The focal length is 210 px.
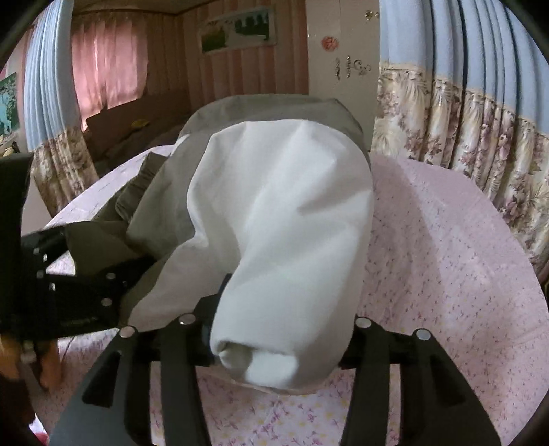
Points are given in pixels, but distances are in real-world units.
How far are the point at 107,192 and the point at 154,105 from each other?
9.750 ft

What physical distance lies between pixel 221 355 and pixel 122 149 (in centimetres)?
239.8

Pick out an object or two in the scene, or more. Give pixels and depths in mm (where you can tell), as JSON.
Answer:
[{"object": "pink bedspread", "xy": [463, 257]}, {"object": "grey-and-white garment", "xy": [275, 213], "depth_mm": 99}]

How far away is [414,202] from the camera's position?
273 mm

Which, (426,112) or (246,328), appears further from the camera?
(426,112)

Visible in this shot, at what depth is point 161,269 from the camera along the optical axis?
0.116 meters

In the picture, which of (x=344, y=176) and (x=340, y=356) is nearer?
(x=340, y=356)

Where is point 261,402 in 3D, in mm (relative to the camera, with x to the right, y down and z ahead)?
(-9, 117, 103)

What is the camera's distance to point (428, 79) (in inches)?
11.67

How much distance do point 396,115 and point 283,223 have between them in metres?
0.536

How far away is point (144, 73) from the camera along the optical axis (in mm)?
1992

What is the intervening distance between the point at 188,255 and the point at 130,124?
9.848 feet

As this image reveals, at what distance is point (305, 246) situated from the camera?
0.082m

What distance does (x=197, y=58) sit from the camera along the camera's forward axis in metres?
2.500

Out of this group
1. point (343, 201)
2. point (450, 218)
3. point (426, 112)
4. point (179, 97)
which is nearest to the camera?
point (343, 201)

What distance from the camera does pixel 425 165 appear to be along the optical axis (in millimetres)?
393

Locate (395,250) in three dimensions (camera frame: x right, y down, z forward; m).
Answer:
(0.129, 0.027, 0.201)

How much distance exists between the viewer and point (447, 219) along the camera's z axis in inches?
9.28
